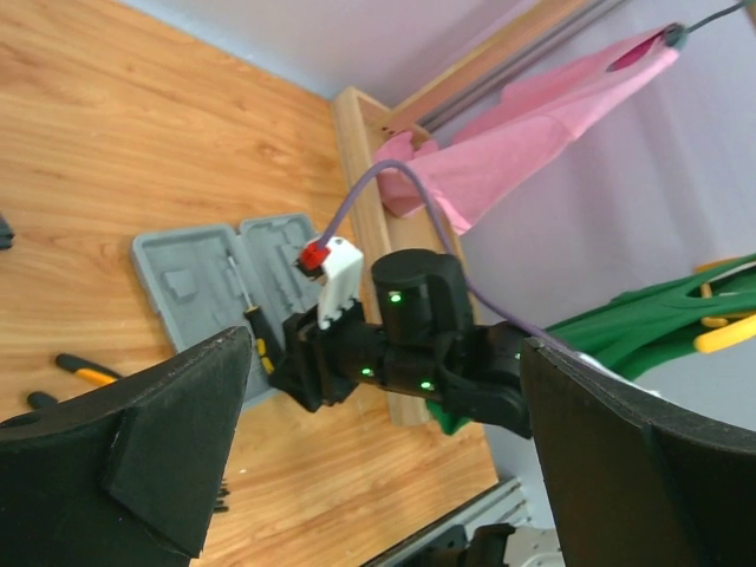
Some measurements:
Query: if the hand moves 40 cm straight ahead, does it still fall short of the screwdriver at (268,349)
Reply YES or NO.
Result: NO
Query: The screwdriver at (268,349) on the left side of the tool? Reply YES or NO.
Result: YES
Query: Camera view: the grey case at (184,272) left or right of the gripper?
Result: The grey case lies to the gripper's left.
Query: Robot, how far forward along the gripper's pointing direction is the grey case from your fingertips?
Result: The gripper's remaining advance to be level with the grey case is 23.2 cm.
